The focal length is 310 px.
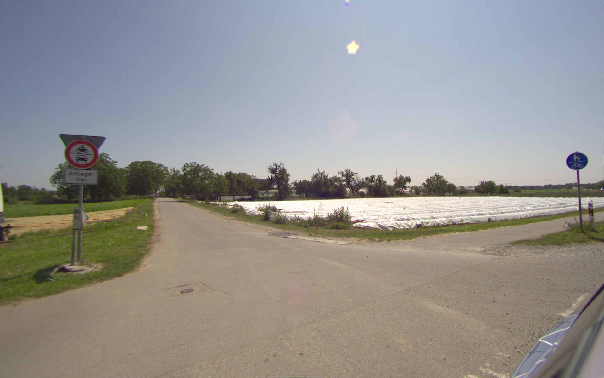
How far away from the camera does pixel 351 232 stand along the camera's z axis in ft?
40.4

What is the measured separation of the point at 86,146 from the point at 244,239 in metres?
5.51

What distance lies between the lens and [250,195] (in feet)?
252

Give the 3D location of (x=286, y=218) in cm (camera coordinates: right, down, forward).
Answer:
(-73, 195, 1930)

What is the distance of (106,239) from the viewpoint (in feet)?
34.7

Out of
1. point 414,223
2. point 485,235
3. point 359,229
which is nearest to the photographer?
point 485,235

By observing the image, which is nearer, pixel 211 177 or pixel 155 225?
pixel 155 225

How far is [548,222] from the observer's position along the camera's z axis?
16.8m

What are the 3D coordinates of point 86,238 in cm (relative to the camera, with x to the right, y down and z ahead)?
(-804, 196, 1189)

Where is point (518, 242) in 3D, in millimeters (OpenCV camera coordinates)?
(6582, 1624, 9298)

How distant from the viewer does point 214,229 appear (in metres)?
14.0

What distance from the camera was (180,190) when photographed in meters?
64.5

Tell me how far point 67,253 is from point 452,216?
22403mm

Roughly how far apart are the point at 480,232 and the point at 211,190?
194 feet

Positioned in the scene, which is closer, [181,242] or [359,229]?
[181,242]

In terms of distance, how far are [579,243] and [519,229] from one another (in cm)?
522

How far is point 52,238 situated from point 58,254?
5495mm

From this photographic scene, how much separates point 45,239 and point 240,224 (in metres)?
8.09

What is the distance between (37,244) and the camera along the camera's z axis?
11353mm

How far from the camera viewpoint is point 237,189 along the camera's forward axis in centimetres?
7278

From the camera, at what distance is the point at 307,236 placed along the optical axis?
38.0 ft

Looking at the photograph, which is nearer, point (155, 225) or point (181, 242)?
point (181, 242)

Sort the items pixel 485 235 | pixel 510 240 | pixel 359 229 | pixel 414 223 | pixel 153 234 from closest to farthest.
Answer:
pixel 510 240, pixel 485 235, pixel 153 234, pixel 359 229, pixel 414 223
